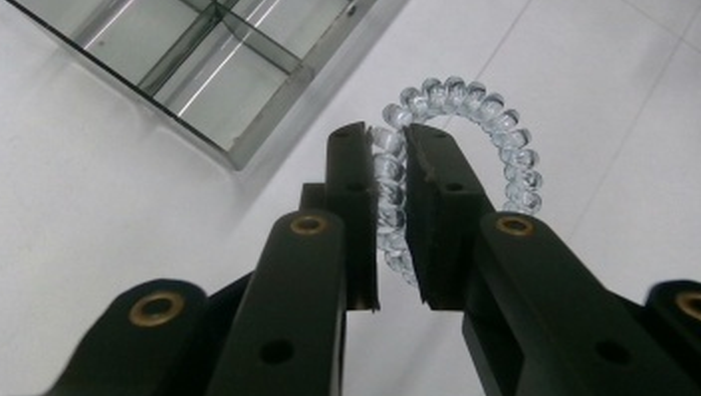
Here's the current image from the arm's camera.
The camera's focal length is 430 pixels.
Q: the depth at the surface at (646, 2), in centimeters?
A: 26.6 cm
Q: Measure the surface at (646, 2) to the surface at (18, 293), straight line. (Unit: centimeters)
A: 38.6 cm
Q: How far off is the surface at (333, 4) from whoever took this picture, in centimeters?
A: 24.5 cm
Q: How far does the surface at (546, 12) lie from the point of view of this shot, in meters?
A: 0.258 m
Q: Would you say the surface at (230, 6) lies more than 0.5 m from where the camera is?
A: No
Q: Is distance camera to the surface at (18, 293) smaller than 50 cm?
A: Yes
